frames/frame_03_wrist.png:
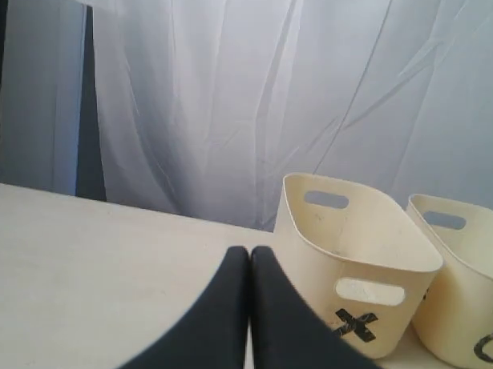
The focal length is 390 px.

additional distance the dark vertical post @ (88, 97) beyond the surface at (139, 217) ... 0.234 meters
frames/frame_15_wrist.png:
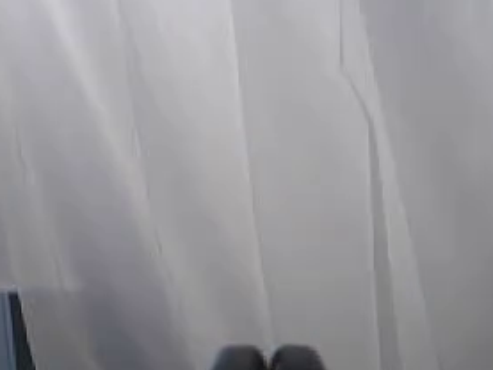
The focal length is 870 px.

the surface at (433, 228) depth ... 0.844 meters
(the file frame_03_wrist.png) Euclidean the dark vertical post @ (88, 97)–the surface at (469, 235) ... 0.853 meters
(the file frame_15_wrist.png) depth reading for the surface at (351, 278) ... 0.862 meters
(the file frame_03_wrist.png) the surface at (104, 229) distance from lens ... 0.645 meters
